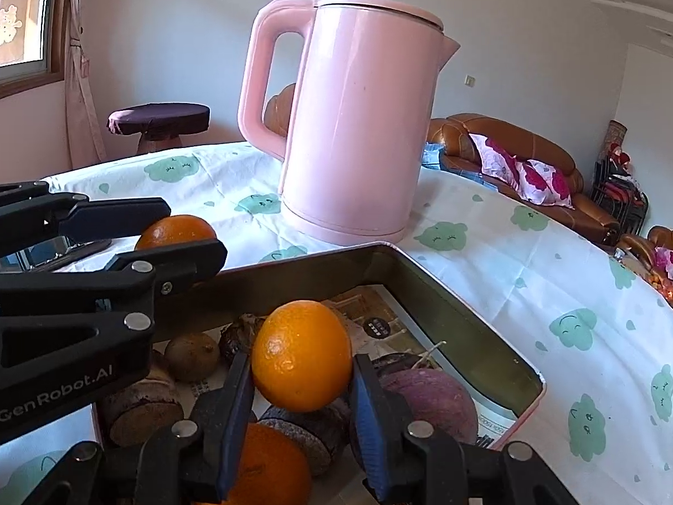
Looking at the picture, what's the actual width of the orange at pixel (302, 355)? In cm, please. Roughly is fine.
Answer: 3
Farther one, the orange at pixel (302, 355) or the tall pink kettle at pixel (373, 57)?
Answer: tall pink kettle
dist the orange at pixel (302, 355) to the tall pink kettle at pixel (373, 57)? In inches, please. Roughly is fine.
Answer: 10
